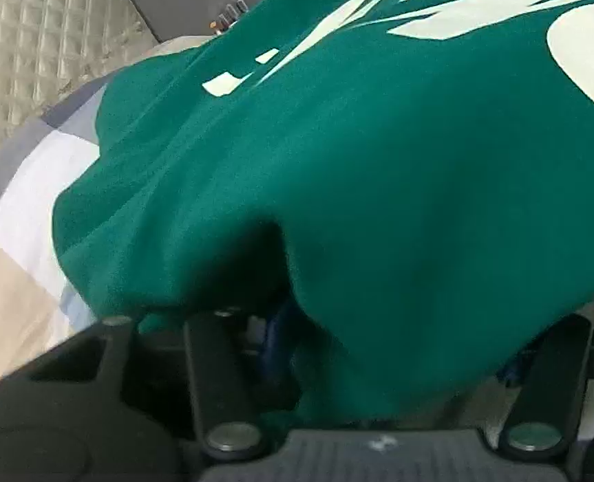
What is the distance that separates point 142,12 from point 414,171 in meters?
1.123

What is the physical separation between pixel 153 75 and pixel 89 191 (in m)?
0.210

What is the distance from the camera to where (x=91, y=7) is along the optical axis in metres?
0.918

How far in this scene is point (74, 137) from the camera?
0.588 metres

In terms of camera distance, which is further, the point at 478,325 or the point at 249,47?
the point at 249,47

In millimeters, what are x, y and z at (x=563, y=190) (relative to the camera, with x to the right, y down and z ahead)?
(59, -10, 103)

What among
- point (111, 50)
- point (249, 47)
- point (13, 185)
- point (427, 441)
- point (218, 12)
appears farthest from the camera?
point (218, 12)

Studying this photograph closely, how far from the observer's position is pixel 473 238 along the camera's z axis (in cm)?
10.3

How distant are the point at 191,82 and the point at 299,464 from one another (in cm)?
34.7

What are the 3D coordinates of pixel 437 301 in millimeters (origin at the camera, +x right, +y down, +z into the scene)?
(29, 13, 104)

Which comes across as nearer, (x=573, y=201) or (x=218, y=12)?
(x=573, y=201)

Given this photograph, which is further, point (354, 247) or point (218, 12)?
point (218, 12)

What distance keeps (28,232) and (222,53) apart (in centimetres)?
32.5

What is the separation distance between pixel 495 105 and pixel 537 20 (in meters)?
0.044

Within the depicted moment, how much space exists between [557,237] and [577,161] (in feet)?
0.072

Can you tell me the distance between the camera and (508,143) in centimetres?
10.9

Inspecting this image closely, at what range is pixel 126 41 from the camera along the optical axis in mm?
979

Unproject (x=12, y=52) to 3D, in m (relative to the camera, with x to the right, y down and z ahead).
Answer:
(-0.552, -0.324, 0.808)

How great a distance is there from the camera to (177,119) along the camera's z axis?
34.0 cm

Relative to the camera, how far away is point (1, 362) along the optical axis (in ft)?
1.488

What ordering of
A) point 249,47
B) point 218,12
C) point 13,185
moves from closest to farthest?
point 249,47 → point 13,185 → point 218,12

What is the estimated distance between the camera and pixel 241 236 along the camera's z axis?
11.5 cm

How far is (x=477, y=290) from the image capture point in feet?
0.332
